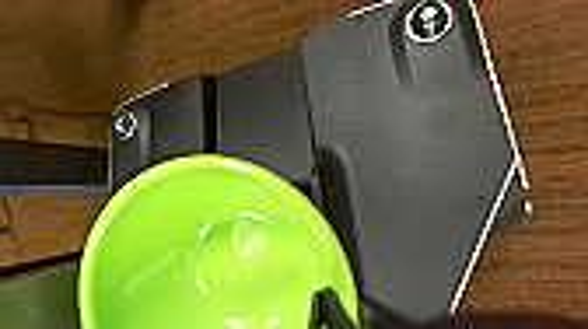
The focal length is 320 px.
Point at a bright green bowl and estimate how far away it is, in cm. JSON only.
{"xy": [215, 250], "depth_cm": 16.8}
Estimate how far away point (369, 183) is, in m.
0.399
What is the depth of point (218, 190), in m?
0.156
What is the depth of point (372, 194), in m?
0.395
